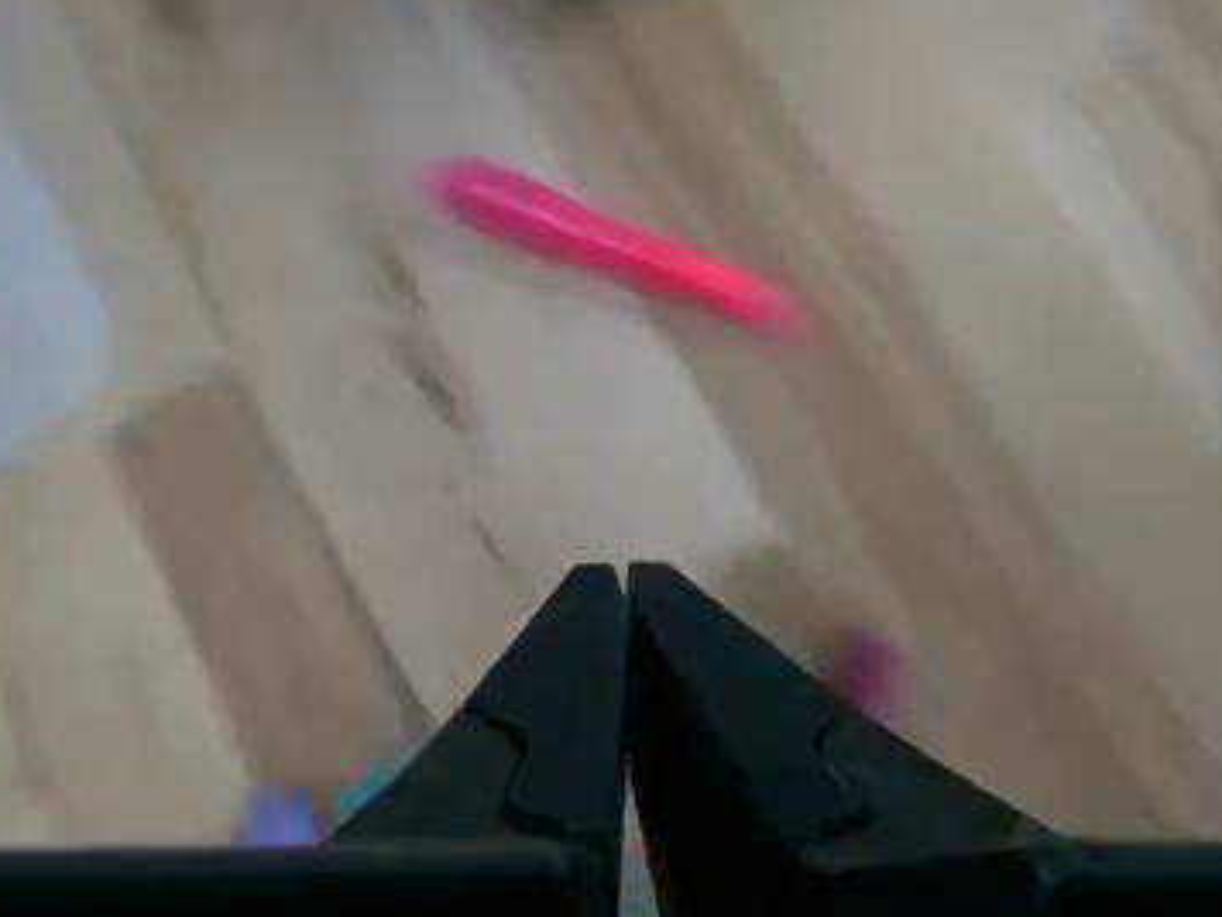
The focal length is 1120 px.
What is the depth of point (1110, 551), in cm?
22.8
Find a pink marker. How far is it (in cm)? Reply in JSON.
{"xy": [499, 204], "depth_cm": 26.2}
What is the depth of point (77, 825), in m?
0.26
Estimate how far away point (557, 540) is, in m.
0.25
